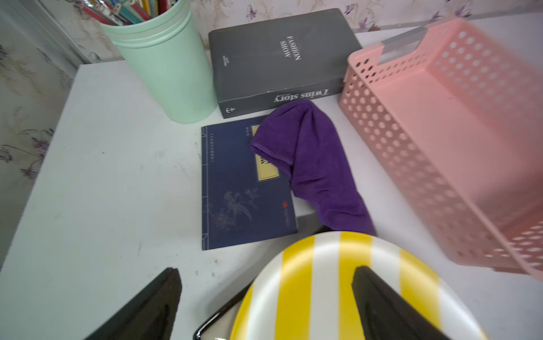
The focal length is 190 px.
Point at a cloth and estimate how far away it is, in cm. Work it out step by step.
Pixel: (295, 139)
Edge pixels: (271, 113), (370, 219)
Size in pixels = √((370 - 271)² + (219 - 113)²) = 145 px
Physical size ≈ 20.1 cm
Depth = focal length · physical size / size in pixels = 190 · 20.1 / 145 = 26.3 cm
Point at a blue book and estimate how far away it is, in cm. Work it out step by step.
Pixel: (247, 208)
Edge pixels: (230, 122), (250, 242)
Size in pixels = √((250 - 230)² + (242 - 122)²) = 122 px
Physical size ≈ 18.3 cm
Depth = focal length · physical size / size in pixels = 190 · 18.3 / 122 = 28.5 cm
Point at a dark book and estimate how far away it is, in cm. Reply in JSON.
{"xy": [280, 60], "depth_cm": 33.7}
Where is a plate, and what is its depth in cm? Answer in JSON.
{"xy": [298, 303], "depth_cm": 21.5}
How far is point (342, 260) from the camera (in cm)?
21.9
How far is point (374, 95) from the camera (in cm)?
24.7
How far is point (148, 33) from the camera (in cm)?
20.8
